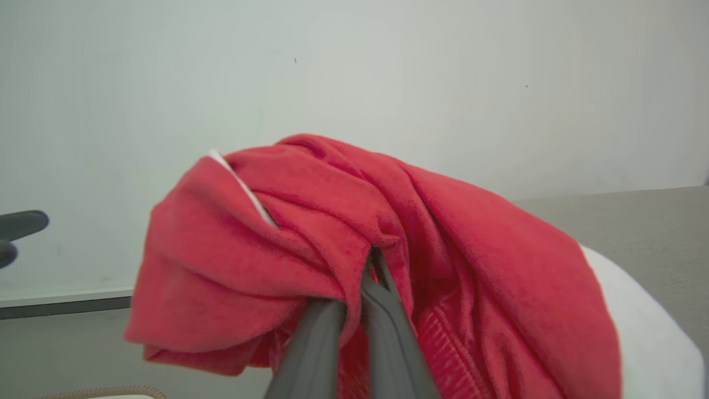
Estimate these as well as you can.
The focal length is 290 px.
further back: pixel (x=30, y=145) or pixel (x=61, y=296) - pixel (x=61, y=296)
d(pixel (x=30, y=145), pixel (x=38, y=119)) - 6 cm
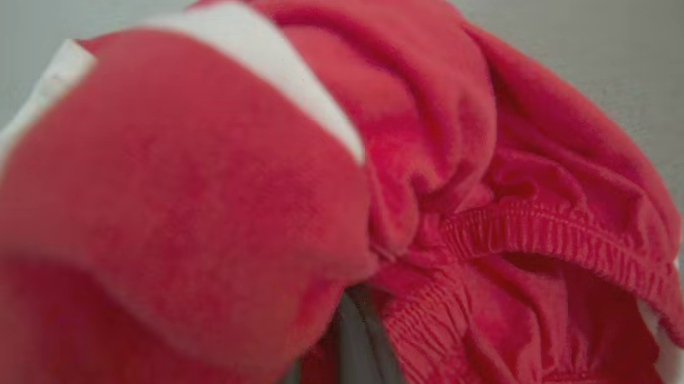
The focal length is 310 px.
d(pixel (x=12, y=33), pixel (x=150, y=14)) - 16 cm
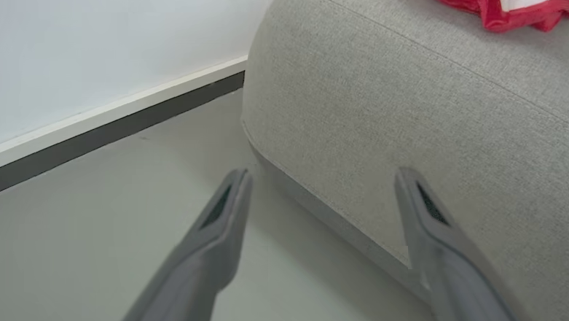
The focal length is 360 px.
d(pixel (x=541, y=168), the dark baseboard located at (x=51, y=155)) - 61 cm
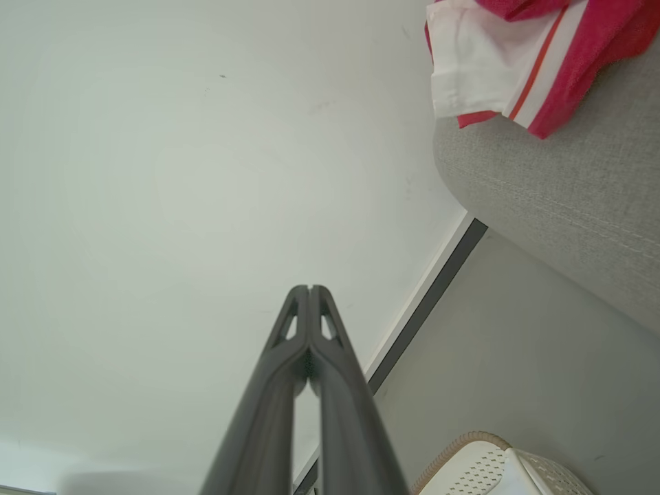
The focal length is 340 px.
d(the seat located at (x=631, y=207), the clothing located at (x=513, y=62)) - 10 cm
